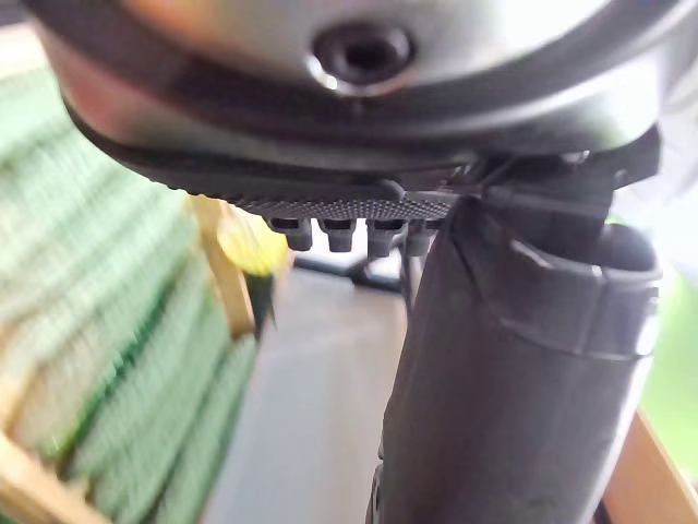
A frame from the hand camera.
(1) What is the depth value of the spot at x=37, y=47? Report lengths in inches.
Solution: The spot at x=37, y=47 sits about 8.3 inches away.
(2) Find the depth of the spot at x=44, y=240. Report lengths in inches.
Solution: That's 9.3 inches.
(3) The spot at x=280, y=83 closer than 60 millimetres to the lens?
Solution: Yes.
